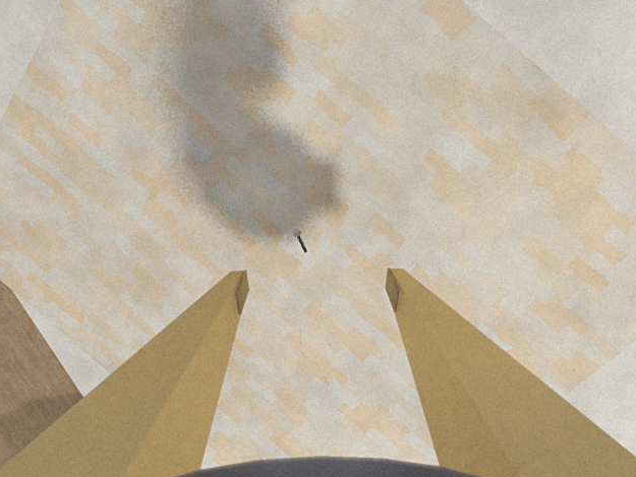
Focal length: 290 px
Measured from the camera, the closer of pixel (524, 32) and pixel (406, 406) is pixel (524, 32).
In this image, the depth of the bolt near (300, 241) is roughly 0.239 m.
Pixel (292, 45) has a depth from the camera of 0.218 m.
Measured from the camera, pixel (533, 355) is 0.236 m away.
